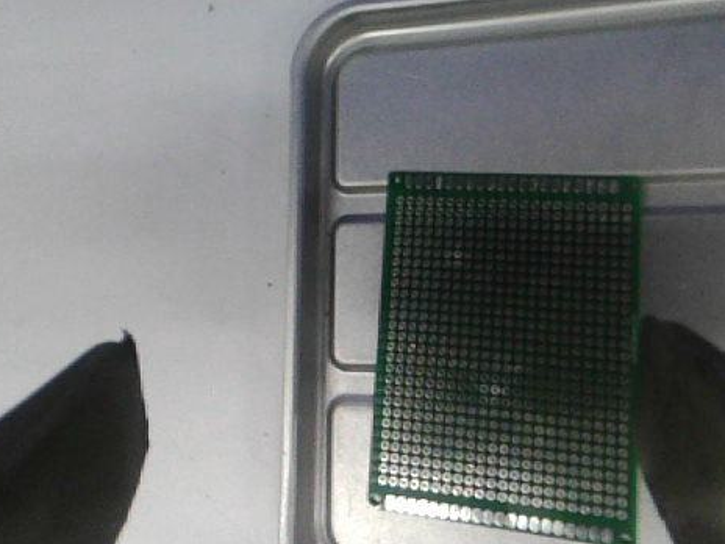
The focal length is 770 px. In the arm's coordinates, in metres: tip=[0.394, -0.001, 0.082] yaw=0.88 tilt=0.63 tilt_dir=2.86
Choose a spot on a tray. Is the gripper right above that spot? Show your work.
Tray: pixel (716, 78)
Where the gripper would land: (473, 373)
Error right in the image ~ 0.059 m
Error up in the image ~ 0.064 m
Image right, in the arm's axes = (cos(yaw), sin(yaw)) = (cos(0.88), sin(0.88)) = (0.637, 0.771)
Image up, in the arm's axes = (-sin(yaw), cos(yaw)) = (-0.771, 0.637)
Move = error right * image right + error up * image up = 0.059 * (0.637, 0.771) + 0.064 * (-0.771, 0.637) = (-0.012, 0.086) m
Target = tip + move = (0.394, -0.001) + (-0.012, 0.086) = (0.382, 0.085) m
Length of the move = sqrt((-0.012)**2 + 0.086**2) = 0.087 m
Lined up (within 0.02 m)? 0.087 >= 0.02, so no
